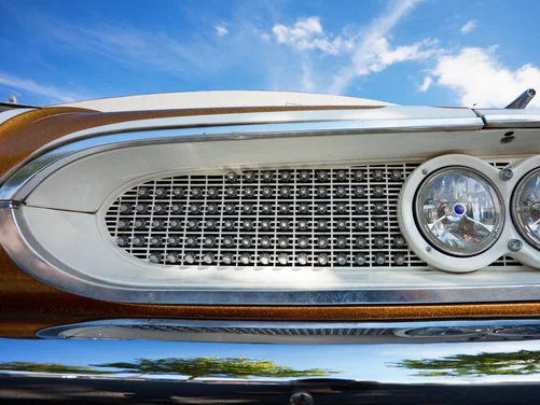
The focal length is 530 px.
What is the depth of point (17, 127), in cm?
71.0
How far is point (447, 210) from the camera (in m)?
0.752
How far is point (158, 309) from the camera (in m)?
0.675
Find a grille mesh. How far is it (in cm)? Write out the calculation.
Position in the image: (267, 218)
Opposite edges: (106, 221), (507, 263)
Span in the image = sqrt((507 - 106)**2 + (263 - 221)**2) = 403 px
Real span ~ 62.0 cm
Depth = focal length * real span / span in the image = 530 * 62.0 / 403 = 81.5 cm
